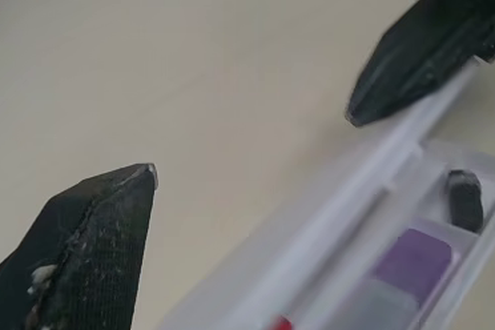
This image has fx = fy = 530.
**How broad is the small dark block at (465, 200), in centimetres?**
1.7 cm

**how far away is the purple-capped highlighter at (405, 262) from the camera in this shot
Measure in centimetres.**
25.9 cm

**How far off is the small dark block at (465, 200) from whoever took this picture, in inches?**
10.7 in

